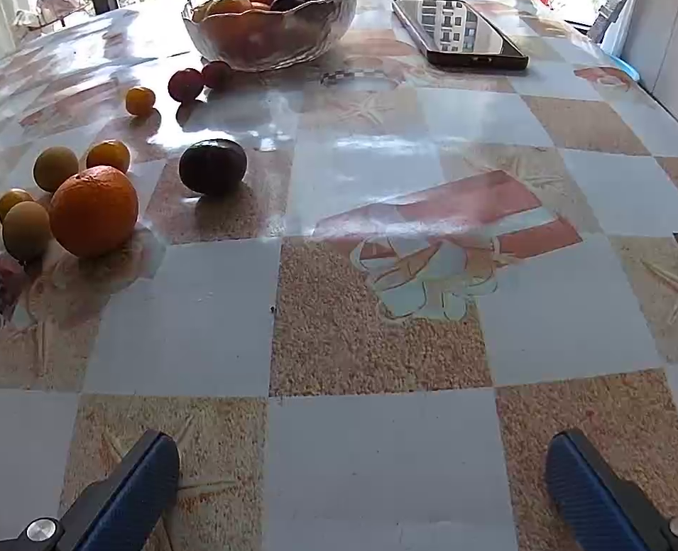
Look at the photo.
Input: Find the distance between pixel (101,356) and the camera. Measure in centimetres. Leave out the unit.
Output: 13
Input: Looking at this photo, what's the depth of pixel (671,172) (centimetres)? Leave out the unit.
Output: 19
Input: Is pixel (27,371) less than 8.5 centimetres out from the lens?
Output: No.
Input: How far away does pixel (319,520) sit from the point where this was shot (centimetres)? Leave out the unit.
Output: 10
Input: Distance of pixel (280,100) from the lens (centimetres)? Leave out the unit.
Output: 24
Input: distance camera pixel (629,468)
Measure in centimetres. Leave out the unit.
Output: 10
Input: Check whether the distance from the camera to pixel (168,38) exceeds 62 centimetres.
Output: No.
